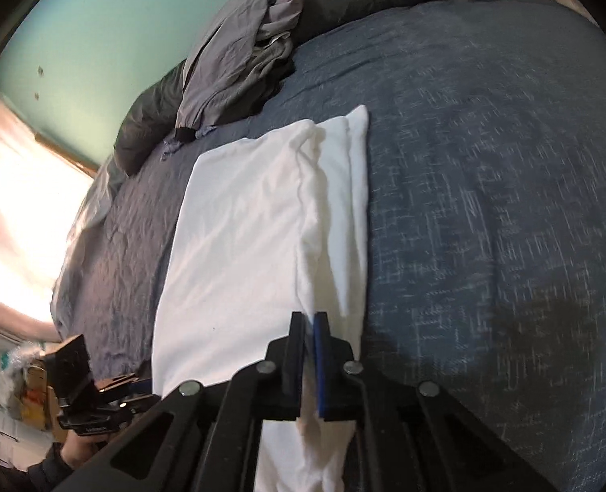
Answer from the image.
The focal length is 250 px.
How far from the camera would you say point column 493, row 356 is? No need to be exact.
About 3 in from the camera.
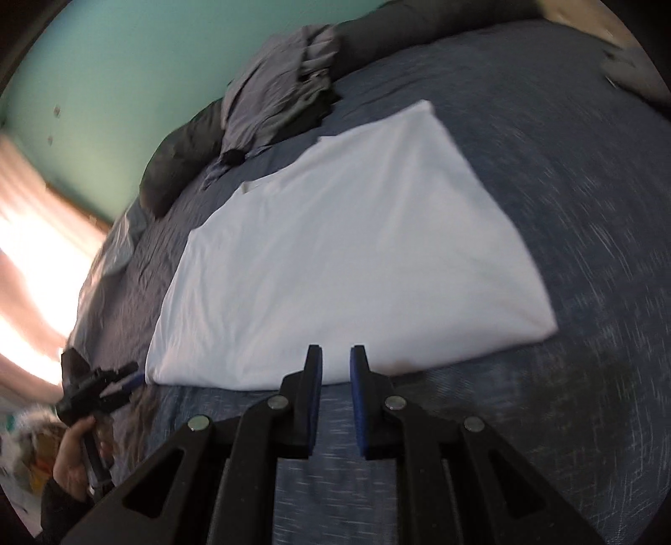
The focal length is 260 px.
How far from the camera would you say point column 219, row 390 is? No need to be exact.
About 9 in from the camera.
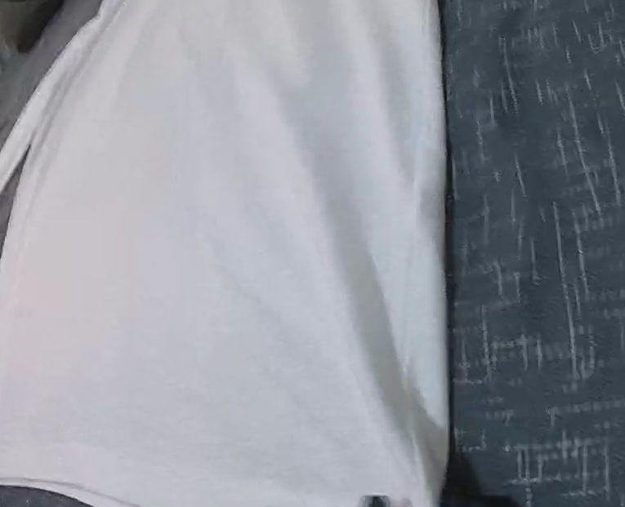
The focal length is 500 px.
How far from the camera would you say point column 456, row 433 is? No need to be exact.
About 5 in from the camera.
